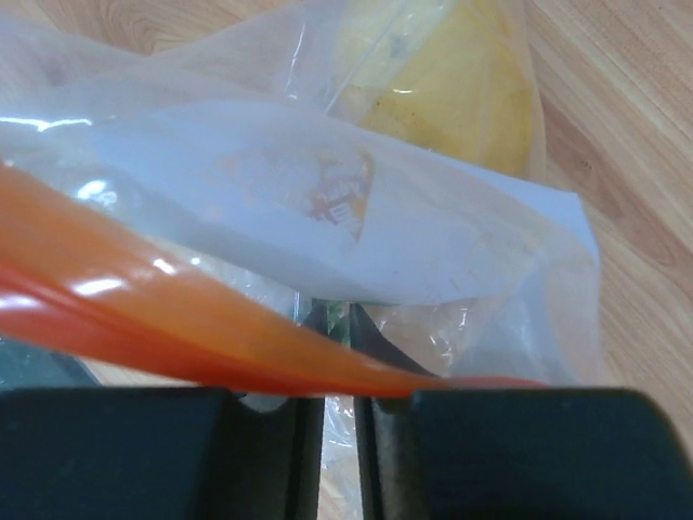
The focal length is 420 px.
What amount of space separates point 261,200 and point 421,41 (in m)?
0.094

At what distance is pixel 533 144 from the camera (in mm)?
165

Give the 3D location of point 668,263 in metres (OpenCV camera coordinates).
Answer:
(0.129, 0.002, 0.163)

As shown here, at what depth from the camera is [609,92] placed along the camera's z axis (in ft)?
0.515

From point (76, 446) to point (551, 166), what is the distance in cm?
17.8

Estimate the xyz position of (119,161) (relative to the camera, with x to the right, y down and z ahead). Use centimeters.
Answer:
(-11.0, -4.8, 20.6)

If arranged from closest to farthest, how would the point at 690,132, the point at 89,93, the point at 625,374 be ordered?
the point at 690,132, the point at 625,374, the point at 89,93

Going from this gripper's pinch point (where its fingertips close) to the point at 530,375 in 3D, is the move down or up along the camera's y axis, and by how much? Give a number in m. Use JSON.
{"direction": "down", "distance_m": 0.030}

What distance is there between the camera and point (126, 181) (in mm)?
205

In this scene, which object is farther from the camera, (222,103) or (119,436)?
(222,103)

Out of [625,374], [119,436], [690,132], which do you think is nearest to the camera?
[119,436]

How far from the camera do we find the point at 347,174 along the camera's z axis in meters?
0.179

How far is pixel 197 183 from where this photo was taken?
0.197m

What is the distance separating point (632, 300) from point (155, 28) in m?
0.244

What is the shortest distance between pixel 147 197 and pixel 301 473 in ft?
0.580

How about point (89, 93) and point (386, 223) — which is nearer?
point (386, 223)

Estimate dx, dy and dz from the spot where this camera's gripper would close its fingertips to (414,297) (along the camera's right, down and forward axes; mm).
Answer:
(31, -4, 27)

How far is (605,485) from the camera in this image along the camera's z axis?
29 mm

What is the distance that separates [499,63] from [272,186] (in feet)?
0.346

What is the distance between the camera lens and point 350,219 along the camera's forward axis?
0.583 ft

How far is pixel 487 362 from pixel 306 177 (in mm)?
113

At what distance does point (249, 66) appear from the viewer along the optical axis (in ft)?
0.618

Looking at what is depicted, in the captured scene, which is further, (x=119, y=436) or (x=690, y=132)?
(x=690, y=132)

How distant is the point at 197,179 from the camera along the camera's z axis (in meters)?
0.197

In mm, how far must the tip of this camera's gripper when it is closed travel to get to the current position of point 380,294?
32

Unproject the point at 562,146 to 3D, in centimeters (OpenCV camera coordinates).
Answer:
(8.7, -4.4, 16.4)

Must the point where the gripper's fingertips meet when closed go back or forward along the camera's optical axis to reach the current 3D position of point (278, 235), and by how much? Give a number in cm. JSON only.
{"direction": "forward", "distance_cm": 3.5}
